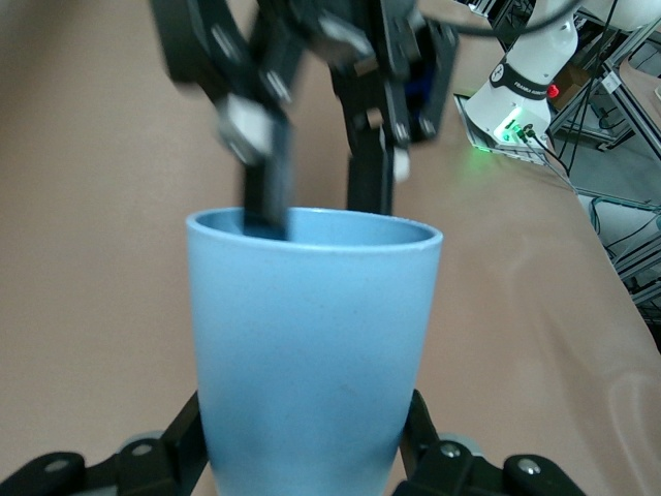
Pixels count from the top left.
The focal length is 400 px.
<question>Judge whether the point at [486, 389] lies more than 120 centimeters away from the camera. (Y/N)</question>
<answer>N</answer>
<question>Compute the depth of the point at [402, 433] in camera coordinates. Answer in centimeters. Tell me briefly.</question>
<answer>Measured from the camera, the point at [402, 433] is 13.7 centimeters away.</answer>
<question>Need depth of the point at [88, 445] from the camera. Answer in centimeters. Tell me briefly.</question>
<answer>The camera is separated from the point at [88, 445] by 37.5 centimeters.</answer>
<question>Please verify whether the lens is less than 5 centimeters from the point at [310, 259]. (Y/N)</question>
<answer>N</answer>
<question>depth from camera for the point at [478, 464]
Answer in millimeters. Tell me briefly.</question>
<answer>The range from the camera to the point at [478, 464] is 110 millimeters.</answer>
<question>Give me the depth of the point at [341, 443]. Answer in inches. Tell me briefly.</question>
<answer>The point at [341, 443] sits 4.4 inches from the camera.</answer>
